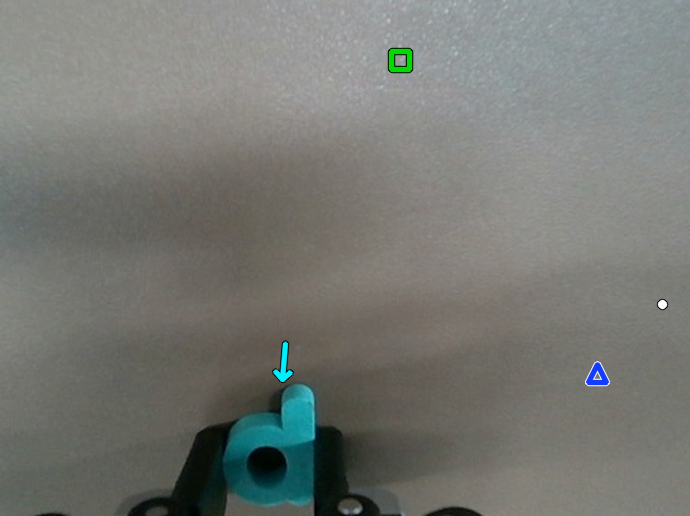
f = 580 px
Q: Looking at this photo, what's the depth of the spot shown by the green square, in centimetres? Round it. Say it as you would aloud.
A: Thirteen centimetres
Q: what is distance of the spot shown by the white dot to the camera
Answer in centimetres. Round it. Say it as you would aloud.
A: Fifteen centimetres
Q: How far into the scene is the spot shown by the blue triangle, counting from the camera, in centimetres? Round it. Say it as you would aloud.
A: Sixteen centimetres
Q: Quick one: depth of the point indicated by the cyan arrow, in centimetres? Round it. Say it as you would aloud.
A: Fifteen centimetres
